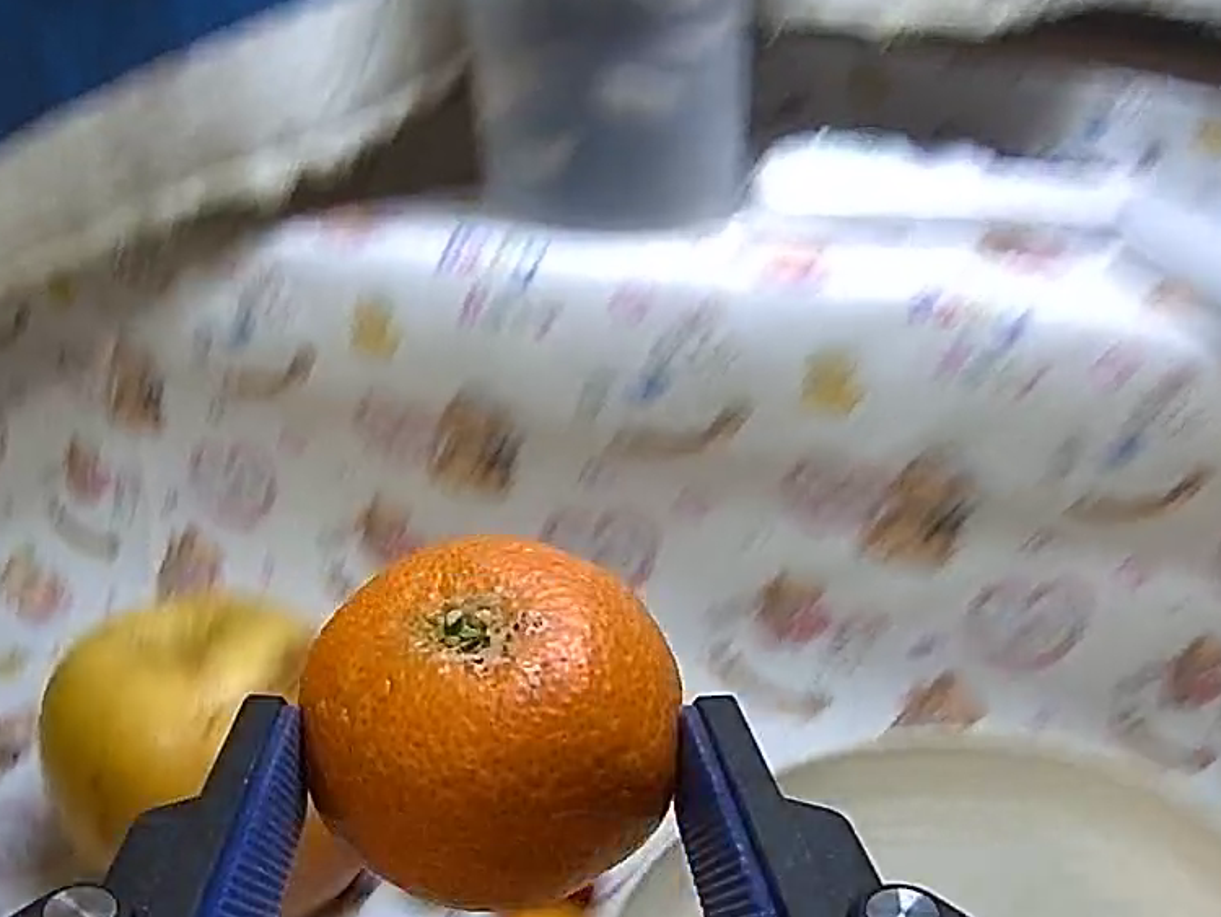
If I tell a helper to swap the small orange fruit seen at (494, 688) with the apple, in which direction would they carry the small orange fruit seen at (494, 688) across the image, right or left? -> left
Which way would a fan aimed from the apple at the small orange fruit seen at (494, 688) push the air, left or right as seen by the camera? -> right
